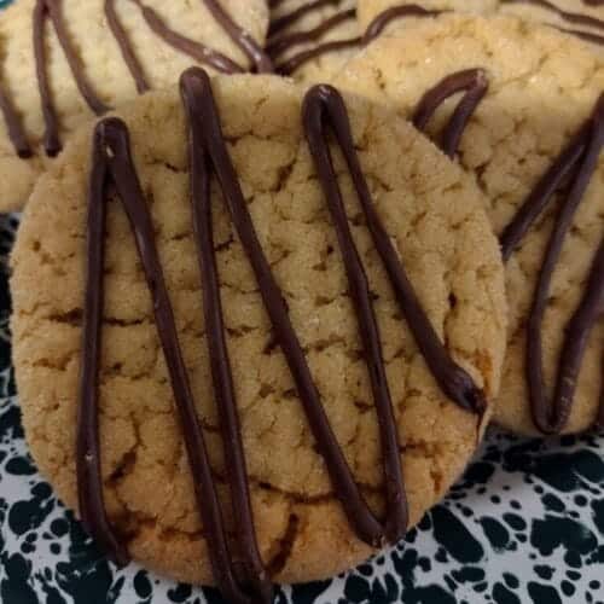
distance camera to the cookie located at (254, 330) (mm) ... 186
grip width for the cookie located at (254, 330) (mm) ... 73
